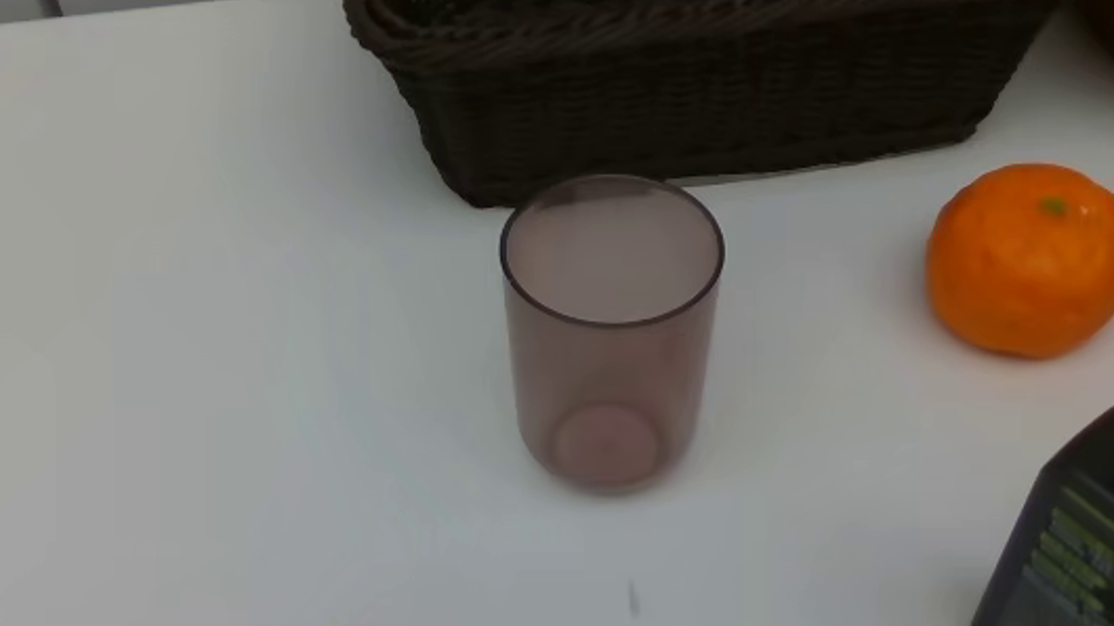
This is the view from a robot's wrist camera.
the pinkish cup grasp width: 6.4 centimetres
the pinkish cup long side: 11.2 centimetres
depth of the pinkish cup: 37.8 centimetres
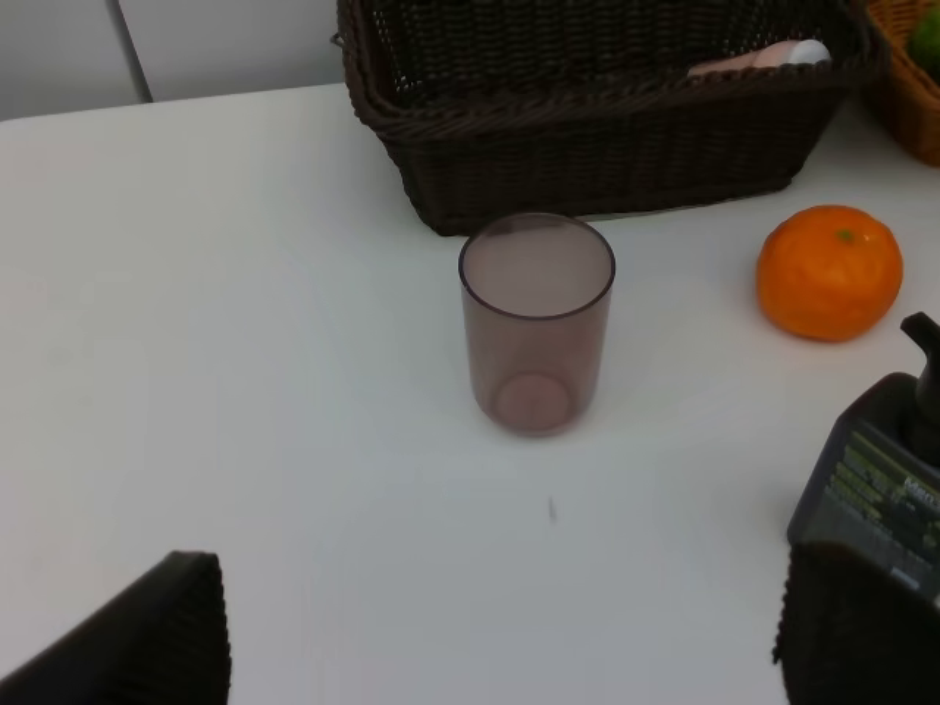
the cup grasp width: 6.4 centimetres
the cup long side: 11.2 centimetres
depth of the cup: 37.7 centimetres
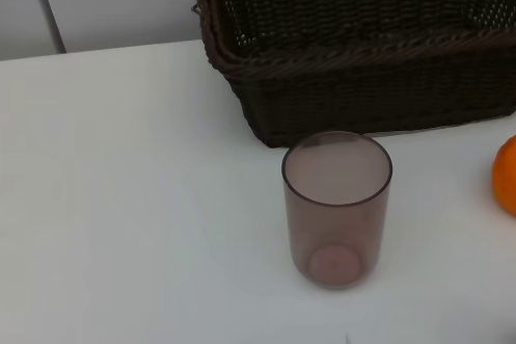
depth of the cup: 37.7 centimetres
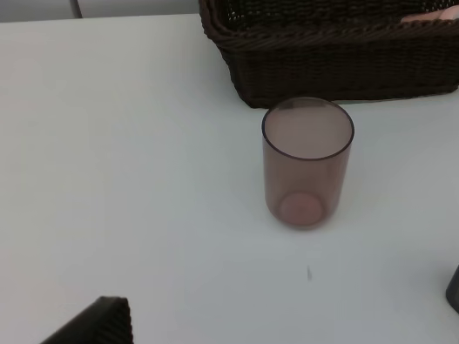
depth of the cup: 38.0 centimetres
